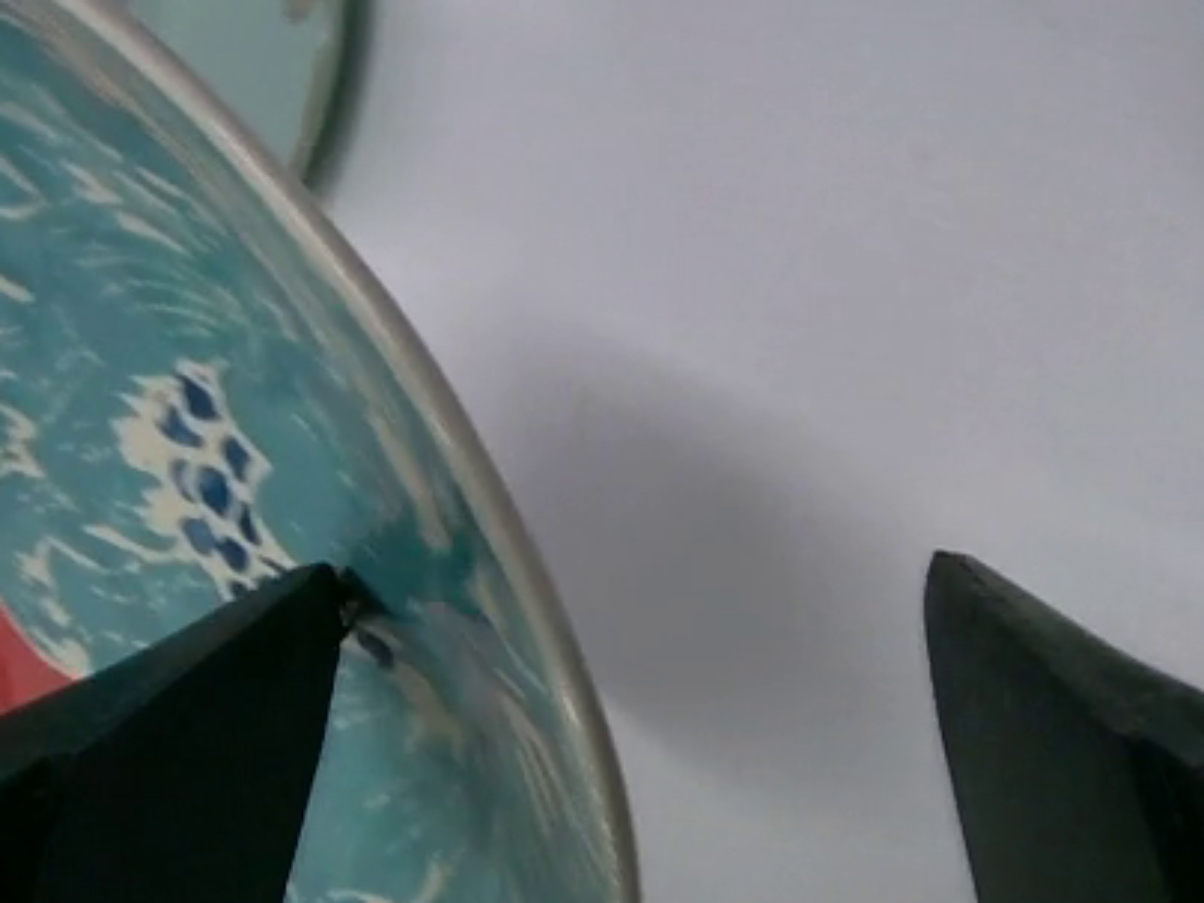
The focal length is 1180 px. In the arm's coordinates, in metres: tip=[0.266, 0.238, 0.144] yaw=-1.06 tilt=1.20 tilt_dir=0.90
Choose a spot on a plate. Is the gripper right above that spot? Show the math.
Plate: pixel (75, 376)
Spot straight below the gripper: (632, 584)
Offset right in the picture ≈ -0.067 m
Offset up in the picture ≈ 0.030 m
Picture right, in the arm's axes = (cos(yaw), sin(yaw)) = (cos(-1.06), sin(-1.06)) = (0.489, -0.872)
Picture up, in the arm's axes = (-sin(yaw), cos(yaw)) = (0.872, 0.489)
Move = offset right × picture right + offset up × picture up = -0.067 × (0.489, -0.872) + 0.030 × (0.872, 0.489) = (-0.007, 0.073) m
Goal = tip + move = (0.266, 0.238) + (-0.007, 0.073) = (0.259, 0.311) m
Length of the move = √((-0.007)² + 0.073²) = 0.073 m
Lined up (within 0.02 m)? 0.073 ≥ 0.02, so no
